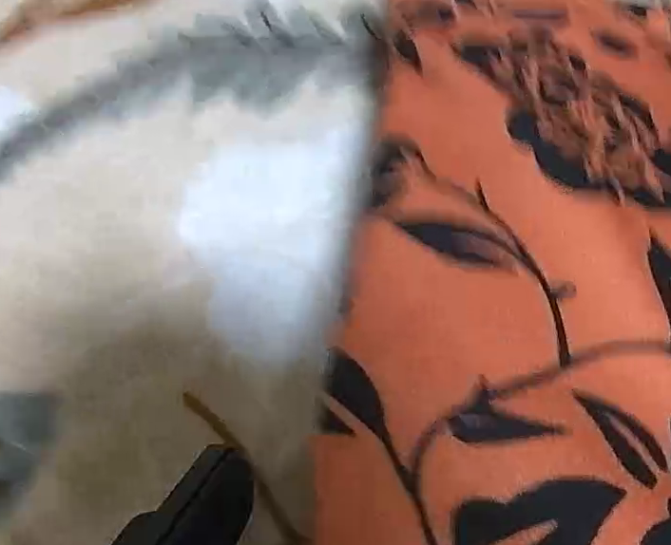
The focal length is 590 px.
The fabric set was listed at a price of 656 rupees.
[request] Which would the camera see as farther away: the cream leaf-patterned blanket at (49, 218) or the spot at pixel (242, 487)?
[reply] the cream leaf-patterned blanket at (49, 218)
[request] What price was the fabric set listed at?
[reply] The fabric set was listed at 656 rupees.
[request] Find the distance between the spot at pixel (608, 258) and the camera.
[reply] 12.4 centimetres
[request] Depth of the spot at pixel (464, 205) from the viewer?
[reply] 13.4 centimetres
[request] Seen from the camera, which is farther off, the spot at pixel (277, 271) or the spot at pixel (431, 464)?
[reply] the spot at pixel (277, 271)
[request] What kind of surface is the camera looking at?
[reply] Patterned fabric
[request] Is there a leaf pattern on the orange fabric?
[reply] Yes, dark leaves
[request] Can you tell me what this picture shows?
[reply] A close, slightly blurry view of an orange fabric with dark leaves and flowers beside a cream fabric with grey and white leaf shapes, with a black gripper tip at the bottom edge.
